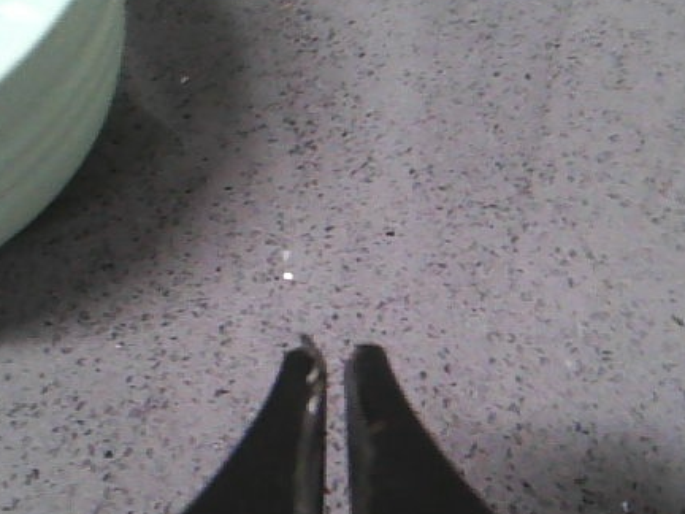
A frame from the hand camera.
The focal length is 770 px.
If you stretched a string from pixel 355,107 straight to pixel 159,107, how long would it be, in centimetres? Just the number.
7.6
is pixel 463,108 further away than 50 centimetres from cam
No
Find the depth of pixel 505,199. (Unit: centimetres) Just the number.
26.1
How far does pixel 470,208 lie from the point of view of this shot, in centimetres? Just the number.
26.0
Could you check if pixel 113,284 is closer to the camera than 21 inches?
Yes
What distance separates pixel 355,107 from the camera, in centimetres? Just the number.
28.6
